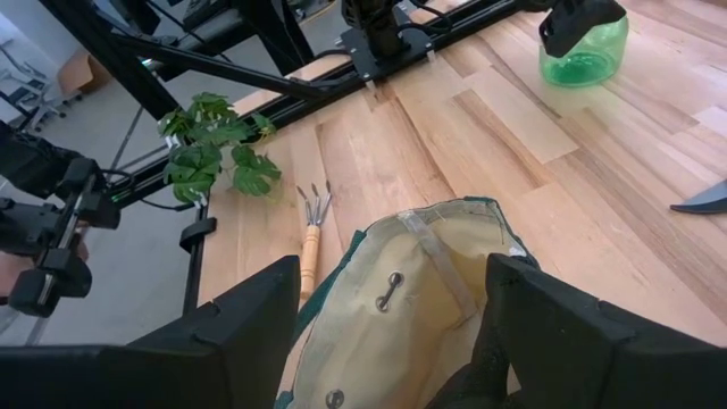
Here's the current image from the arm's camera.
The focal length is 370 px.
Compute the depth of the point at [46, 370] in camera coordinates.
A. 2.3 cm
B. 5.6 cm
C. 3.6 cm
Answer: C.
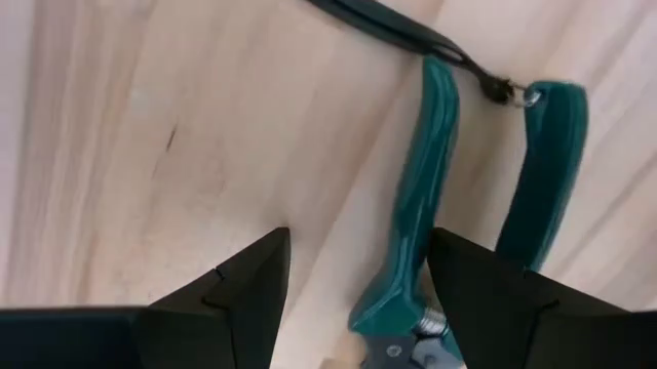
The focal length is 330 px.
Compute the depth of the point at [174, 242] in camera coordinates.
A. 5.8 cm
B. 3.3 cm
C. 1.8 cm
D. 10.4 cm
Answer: D.
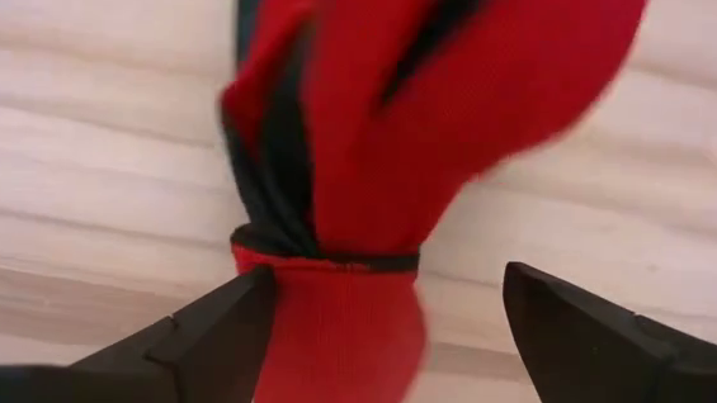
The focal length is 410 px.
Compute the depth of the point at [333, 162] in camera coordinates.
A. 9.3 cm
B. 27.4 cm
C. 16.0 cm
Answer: A.
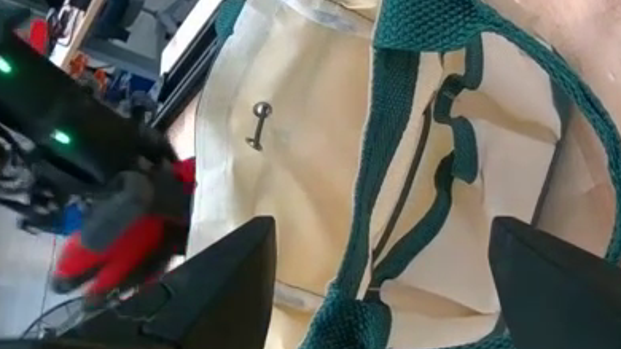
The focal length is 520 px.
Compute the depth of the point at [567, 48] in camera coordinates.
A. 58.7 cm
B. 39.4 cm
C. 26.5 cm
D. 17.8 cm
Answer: C.
